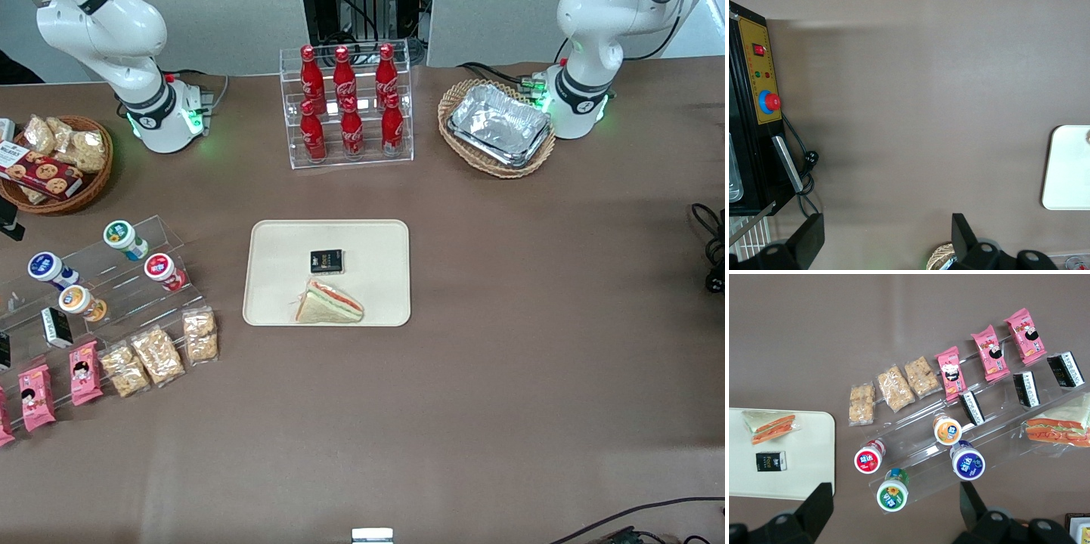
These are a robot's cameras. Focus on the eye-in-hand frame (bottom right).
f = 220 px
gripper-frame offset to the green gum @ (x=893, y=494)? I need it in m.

Left: 0.025 m / down: 0.127 m / forward: 0.217 m.

